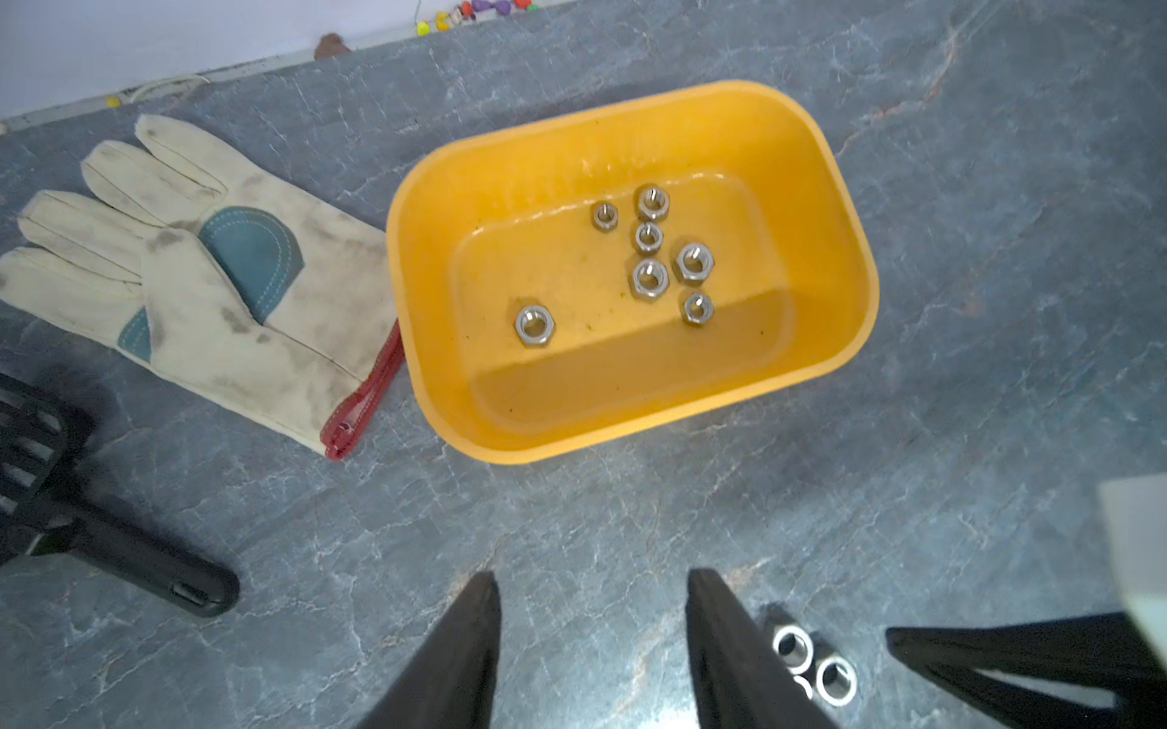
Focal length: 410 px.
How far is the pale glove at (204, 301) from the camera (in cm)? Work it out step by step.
Real size ≈ 13.7 cm
Edges: (167, 378), (266, 173)
Apparent size = sqrt((266 - 167)^2 + (378 - 173)^2) = 228 px
Depth = focal length * real size / apparent size = 410 * 13.7 / 228 = 24.6 cm
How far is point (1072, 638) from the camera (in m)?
0.115
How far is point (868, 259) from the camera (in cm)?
21.9
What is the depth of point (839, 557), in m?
0.253
